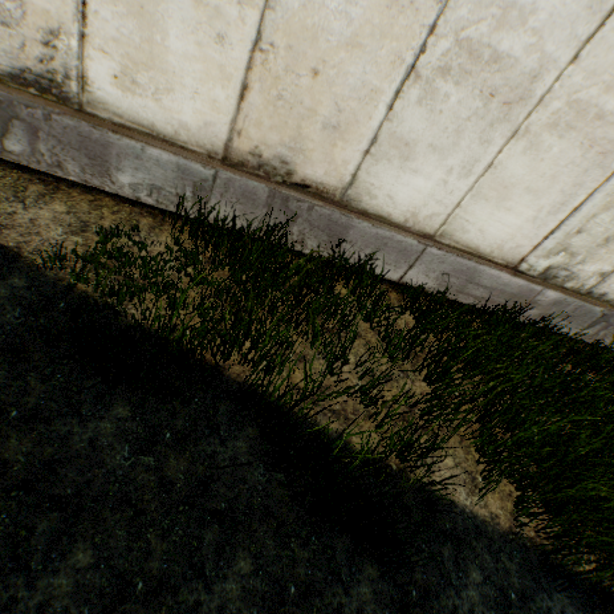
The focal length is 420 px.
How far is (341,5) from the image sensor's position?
133 inches

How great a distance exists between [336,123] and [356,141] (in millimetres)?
248

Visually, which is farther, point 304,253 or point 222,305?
point 304,253

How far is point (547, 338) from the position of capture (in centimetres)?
534

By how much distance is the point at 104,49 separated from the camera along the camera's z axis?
3.54m

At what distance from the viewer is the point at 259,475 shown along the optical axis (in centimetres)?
319

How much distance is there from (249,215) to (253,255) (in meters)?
0.63

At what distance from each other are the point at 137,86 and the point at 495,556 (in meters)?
5.05

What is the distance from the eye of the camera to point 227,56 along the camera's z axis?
3.59m

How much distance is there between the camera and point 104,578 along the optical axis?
2.40m

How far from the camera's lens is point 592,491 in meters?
3.81

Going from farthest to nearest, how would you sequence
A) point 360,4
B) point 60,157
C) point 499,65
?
1. point 60,157
2. point 499,65
3. point 360,4

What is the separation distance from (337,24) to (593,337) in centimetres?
560

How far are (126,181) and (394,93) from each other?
103 inches

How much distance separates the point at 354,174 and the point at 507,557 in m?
3.85

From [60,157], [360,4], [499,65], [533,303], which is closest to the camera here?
[360,4]

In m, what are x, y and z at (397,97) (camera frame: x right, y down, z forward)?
(0.78, -1.77, 3.83)

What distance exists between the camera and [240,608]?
256 cm

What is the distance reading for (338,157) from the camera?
13.8 ft

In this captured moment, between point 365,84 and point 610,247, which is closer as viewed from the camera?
point 365,84

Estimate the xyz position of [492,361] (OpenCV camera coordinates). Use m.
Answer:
(2.10, 0.63, 4.72)

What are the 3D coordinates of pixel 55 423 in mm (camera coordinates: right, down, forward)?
(-1738, 813, 2886)

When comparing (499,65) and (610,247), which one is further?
(610,247)
